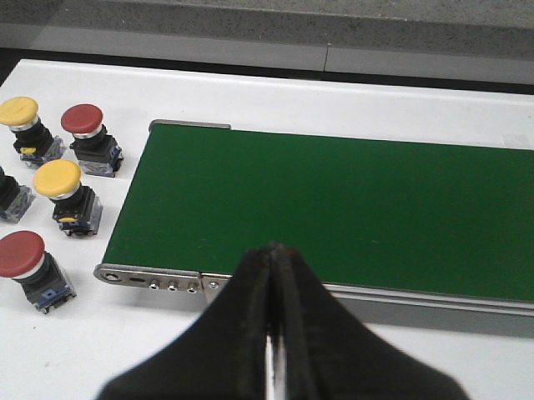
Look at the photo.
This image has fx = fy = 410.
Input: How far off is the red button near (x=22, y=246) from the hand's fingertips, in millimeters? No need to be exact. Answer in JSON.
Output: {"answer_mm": 266}
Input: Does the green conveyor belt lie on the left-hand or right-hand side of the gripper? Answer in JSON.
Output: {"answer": "right"}
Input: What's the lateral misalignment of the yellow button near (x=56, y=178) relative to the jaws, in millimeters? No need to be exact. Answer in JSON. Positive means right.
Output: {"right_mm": -173}
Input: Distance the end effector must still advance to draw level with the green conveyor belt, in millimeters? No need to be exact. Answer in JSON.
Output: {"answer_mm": 208}
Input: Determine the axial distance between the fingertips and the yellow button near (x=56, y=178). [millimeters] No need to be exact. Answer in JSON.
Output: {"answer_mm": 231}
